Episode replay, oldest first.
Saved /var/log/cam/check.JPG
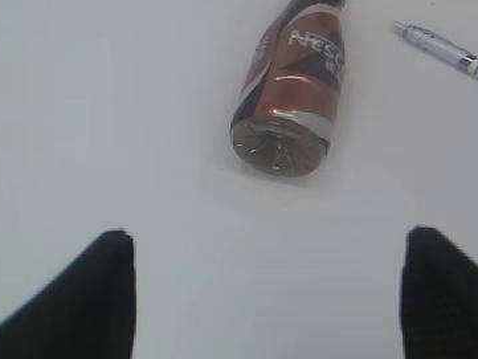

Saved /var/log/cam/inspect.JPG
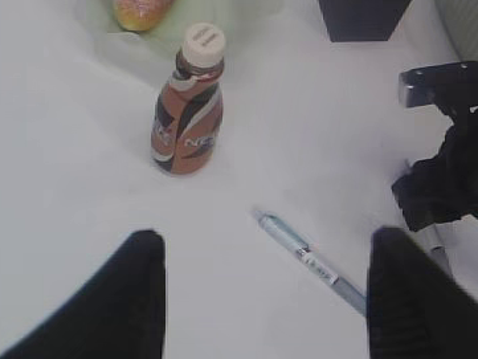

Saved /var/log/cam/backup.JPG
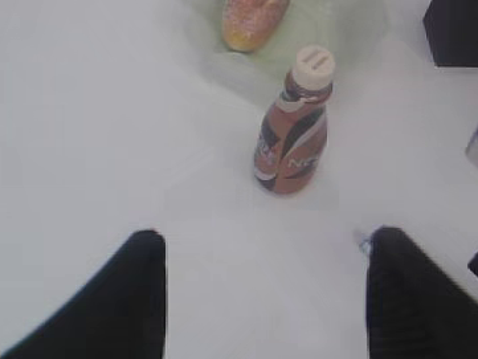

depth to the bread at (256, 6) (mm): 644
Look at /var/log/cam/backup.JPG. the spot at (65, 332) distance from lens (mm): 87
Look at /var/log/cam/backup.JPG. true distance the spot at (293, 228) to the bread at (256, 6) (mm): 226
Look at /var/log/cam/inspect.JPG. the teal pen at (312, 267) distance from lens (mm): 575
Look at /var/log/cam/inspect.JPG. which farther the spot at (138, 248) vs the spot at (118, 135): spot at (118, 135)
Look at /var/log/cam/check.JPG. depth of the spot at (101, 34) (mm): 458
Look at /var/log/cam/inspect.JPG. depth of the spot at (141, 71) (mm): 642
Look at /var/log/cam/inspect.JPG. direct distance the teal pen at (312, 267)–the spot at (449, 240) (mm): 141
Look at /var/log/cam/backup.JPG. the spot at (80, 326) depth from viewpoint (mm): 88
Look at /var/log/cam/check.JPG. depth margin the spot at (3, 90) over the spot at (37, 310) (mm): 343
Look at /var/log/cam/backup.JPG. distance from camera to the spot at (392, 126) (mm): 653
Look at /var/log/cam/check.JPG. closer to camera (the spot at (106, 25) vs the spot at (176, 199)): spot at (176, 199)
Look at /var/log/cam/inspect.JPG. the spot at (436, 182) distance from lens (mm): 545
